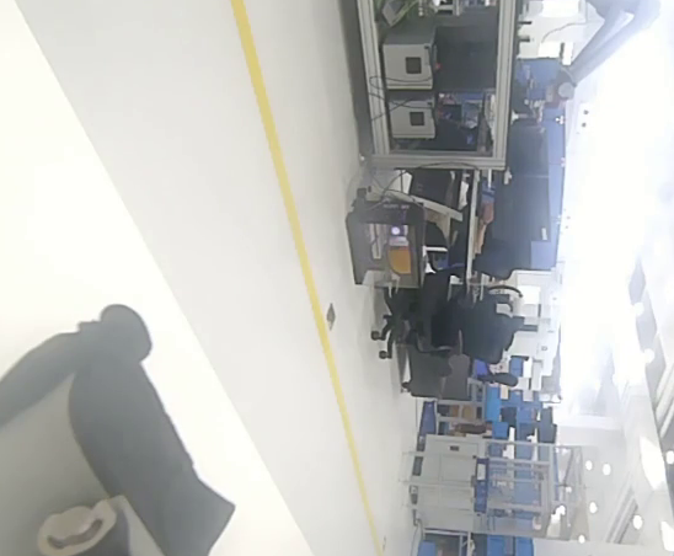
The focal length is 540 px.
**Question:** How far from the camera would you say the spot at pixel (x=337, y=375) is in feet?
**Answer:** 10.6 ft

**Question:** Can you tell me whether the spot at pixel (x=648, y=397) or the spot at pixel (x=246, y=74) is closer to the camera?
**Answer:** The spot at pixel (x=246, y=74)

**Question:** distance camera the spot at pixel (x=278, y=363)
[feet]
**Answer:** 7.9 ft

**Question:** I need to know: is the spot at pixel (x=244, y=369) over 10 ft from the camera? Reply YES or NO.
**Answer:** NO

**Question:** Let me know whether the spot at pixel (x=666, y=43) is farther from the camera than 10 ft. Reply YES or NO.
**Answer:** YES

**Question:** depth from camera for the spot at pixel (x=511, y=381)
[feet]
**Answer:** 17.0 ft

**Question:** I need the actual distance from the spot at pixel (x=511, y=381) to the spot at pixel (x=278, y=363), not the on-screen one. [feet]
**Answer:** 11.4 ft

